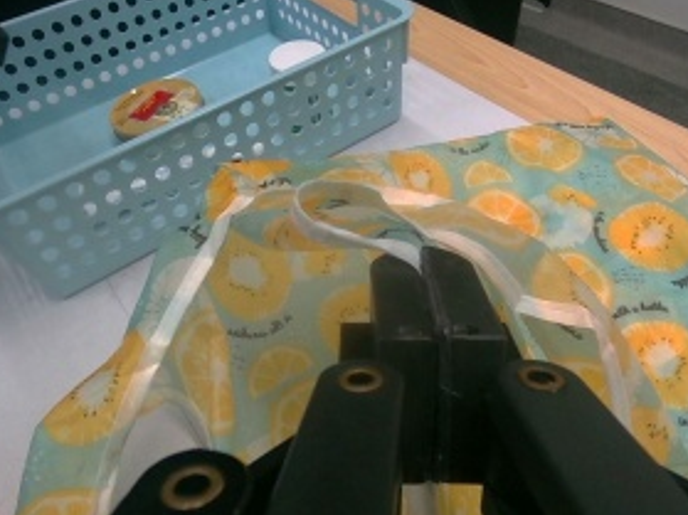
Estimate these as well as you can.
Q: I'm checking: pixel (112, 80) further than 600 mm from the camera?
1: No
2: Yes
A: 1
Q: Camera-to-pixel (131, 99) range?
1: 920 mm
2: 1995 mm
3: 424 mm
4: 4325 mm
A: 3
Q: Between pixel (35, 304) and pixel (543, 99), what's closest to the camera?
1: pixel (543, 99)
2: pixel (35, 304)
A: 2
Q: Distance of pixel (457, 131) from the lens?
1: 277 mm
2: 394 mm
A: 2
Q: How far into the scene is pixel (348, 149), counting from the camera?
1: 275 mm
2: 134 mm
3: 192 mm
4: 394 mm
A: 4
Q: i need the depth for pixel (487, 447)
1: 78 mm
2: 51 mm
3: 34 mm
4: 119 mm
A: 1
